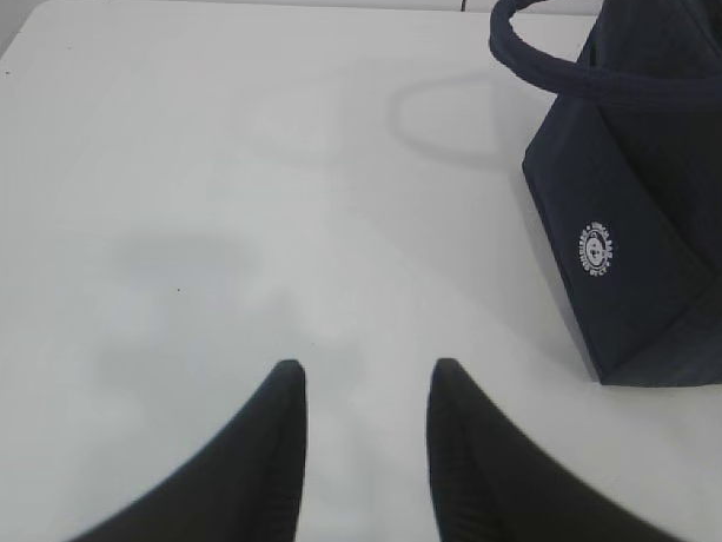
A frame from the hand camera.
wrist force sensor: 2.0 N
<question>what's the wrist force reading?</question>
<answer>The wrist force sensor reads 2.0 N.</answer>
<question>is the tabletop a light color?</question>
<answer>Yes, the tabletop is white.</answer>
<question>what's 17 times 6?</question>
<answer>17 times 6 is 102.</answer>
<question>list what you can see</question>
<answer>White table, dark bag-like item with a strap or handle, two gripper fingers</answer>
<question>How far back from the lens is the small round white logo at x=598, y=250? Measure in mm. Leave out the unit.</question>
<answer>277</answer>
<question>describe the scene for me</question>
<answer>A mostly empty white surface fills the view, with soft shadows and reflections on it. A dark fabric-looking item with a looped strap and a round white logo sits at the right edge. Two dark gripper fingers reach in from the bottom.</answer>
